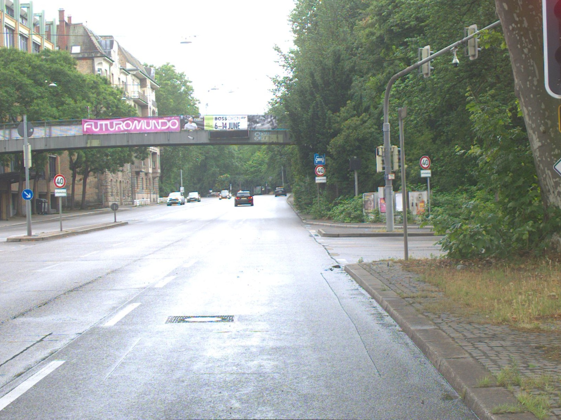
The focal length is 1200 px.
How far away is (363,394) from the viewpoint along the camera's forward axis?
927cm

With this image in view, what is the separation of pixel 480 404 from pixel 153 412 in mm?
2271

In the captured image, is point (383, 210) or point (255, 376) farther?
point (383, 210)

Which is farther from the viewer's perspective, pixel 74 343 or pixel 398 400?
pixel 74 343

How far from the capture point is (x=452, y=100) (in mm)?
58807

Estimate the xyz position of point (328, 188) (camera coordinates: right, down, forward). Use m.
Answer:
(2.83, -1.25, 70.68)

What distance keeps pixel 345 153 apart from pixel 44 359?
50.5m

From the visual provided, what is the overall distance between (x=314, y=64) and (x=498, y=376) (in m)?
62.1

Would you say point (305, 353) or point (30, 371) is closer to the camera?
point (30, 371)

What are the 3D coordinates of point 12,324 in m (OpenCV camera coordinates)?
(-3.29, 1.40, 14.69)

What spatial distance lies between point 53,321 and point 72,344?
248 centimetres

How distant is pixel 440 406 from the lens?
8771mm

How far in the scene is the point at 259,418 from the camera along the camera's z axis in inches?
322

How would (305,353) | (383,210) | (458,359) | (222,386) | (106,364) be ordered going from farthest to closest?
(383,210) > (305,353) > (106,364) > (458,359) > (222,386)

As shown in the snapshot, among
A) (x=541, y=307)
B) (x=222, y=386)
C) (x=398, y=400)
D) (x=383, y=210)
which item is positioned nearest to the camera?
(x=398, y=400)

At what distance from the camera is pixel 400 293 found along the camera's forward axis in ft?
55.1

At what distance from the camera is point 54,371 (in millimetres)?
10448

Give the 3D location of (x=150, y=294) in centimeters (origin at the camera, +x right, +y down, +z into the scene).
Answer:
(-200, 130, 1854)

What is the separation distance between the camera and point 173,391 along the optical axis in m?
9.42

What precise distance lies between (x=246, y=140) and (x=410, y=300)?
196 feet

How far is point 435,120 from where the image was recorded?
6831 cm

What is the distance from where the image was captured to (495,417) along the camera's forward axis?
25.8 feet

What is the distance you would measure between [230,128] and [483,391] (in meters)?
66.0
